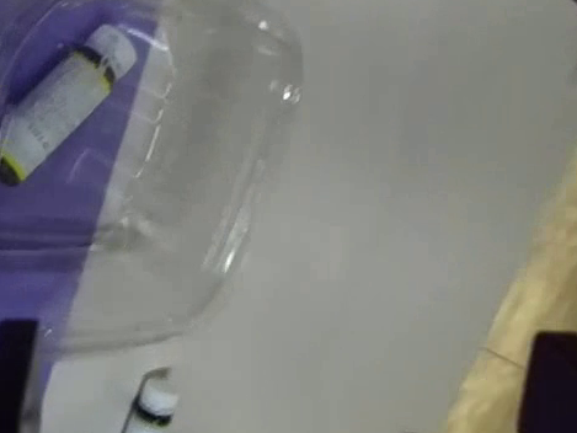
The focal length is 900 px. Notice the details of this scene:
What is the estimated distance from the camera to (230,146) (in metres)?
0.516

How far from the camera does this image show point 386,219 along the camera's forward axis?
28.25 inches

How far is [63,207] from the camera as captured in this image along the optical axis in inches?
16.75

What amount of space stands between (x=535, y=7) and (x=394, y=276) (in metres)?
0.236

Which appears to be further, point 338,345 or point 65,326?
point 338,345

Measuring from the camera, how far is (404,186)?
71.8 cm

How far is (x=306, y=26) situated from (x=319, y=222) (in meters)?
0.156

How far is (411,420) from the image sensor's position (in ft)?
3.181

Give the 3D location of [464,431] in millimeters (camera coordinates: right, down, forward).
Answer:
(804, 1011, 4418)

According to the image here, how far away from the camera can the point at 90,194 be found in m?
0.438

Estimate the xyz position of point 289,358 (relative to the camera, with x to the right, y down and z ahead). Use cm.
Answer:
(0.0, 10.7, 68.8)

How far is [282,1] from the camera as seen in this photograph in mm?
499

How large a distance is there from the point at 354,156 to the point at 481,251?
31.9cm

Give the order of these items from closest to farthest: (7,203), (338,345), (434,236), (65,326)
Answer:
(7,203), (65,326), (338,345), (434,236)

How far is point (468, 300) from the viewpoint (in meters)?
0.940

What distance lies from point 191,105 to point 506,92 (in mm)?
395

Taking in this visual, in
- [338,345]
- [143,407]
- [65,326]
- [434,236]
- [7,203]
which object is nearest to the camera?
[7,203]

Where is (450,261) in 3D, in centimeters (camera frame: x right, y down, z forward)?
(14.3, 4.2, 85.8)

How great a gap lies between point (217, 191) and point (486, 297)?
528 mm

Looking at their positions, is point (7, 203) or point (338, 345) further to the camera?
point (338, 345)

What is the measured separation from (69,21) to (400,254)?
442 mm

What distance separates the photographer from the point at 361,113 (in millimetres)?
619
